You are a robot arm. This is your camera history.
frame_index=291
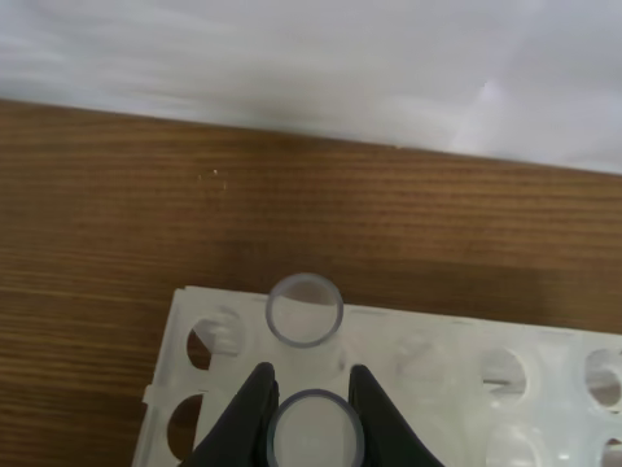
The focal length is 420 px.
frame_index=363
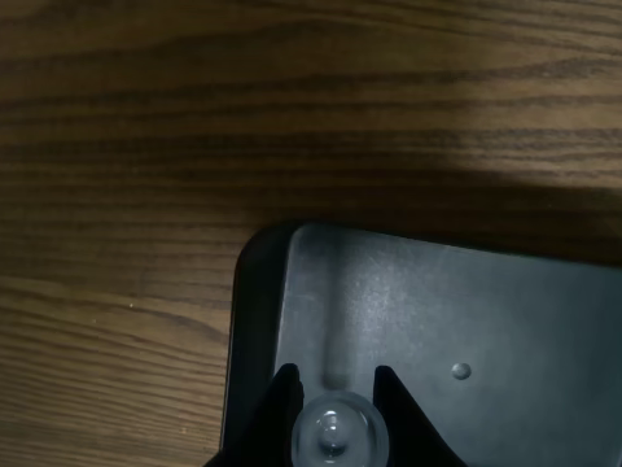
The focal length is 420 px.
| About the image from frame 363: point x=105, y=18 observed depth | 16.2 cm |
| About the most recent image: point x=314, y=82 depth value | 15.9 cm |
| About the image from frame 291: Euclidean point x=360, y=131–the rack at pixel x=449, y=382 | 18.2 cm |
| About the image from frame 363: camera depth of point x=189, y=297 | 18.5 cm |
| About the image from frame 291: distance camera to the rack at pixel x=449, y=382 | 12.9 cm |
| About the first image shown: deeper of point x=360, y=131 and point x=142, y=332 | point x=360, y=131 |
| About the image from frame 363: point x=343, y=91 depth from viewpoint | 15.8 cm |
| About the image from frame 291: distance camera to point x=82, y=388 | 19.9 cm |
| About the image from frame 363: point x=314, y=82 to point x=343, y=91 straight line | 1.1 cm |
